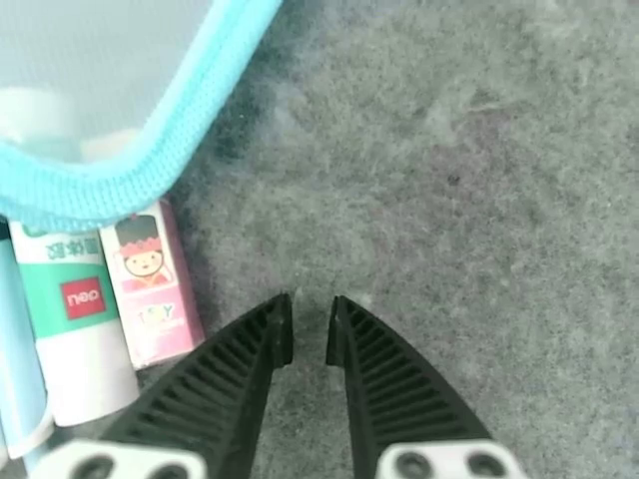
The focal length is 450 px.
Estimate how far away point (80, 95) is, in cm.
13.0
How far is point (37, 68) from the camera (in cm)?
12.9
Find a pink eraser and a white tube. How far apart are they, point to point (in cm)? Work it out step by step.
Pink eraser: at (155, 284), depth ~ 12.7 cm
White tube: at (75, 329), depth ~ 12.1 cm
Gap in the image plane ~ 2.2 cm
Depth gap = 12.7 - 12.1 = 0.6 cm
Total distance = sqrt(gap in the image plane**2 + depth gap**2) = sqrt(2.2**2 + 0.6**2) = 2.3 cm
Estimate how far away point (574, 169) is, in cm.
15.3
